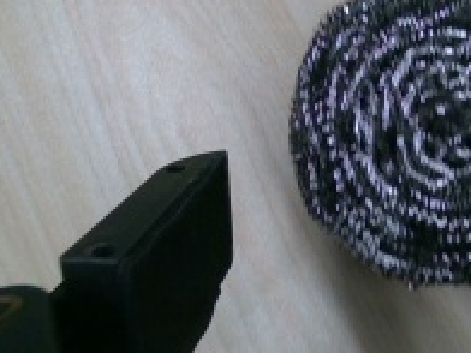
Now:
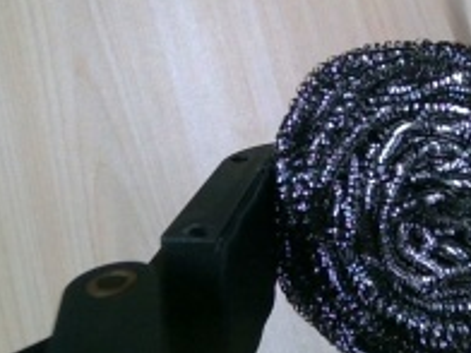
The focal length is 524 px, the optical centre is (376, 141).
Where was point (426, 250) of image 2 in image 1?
moved
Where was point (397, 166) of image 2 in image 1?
moved
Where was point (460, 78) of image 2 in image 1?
moved
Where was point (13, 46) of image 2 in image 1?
out of view
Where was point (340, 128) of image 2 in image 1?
moved
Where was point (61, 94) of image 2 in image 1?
out of view
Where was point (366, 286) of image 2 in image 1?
moved
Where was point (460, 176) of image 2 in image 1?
moved
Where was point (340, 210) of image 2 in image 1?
moved
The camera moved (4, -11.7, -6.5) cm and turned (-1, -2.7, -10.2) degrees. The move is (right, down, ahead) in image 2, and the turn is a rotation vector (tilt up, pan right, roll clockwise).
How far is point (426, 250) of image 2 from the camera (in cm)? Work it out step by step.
In image 1: it moved, so can't triangulate
Estimated depth ≈ 6.7 cm
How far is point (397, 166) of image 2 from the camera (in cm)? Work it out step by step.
In image 1: it moved, so can't triangulate
Estimated depth ≈ 6.8 cm
